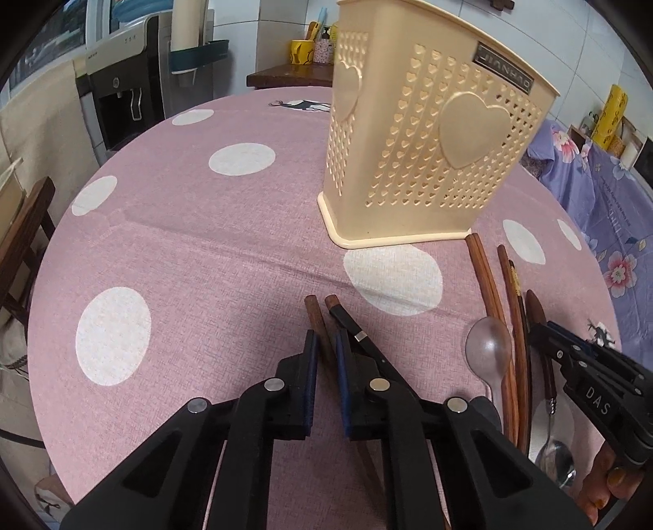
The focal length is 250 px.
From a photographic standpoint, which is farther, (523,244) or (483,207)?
(523,244)

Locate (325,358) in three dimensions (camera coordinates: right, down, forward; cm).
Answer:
(-0.1, 4.4, 12.3)

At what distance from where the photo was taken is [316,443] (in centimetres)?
9.9

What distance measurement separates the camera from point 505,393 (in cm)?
11.6

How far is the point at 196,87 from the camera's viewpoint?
0.519 meters

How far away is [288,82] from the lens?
1.698 feet

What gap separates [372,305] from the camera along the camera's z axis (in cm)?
14.7

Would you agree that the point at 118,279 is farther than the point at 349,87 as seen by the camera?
Yes

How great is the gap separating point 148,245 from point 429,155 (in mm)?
197

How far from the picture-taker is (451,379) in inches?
4.88

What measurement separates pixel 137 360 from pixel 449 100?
21.2cm

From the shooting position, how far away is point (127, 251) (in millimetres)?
145

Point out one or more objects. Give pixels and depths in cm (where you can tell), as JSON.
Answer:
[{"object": "black chopstick", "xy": [350, 321], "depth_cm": 13.2}, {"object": "water dispenser", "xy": [118, 94]}, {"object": "cream perforated utensil holder", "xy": [424, 135], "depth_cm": 10.6}, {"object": "brown wooden chopstick", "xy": [316, 314], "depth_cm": 13.7}]

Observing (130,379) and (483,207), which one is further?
(483,207)

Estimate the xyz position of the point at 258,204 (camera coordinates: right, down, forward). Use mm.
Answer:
(-54, -54, 185)

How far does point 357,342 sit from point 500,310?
115 mm

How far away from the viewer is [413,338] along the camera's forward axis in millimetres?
137
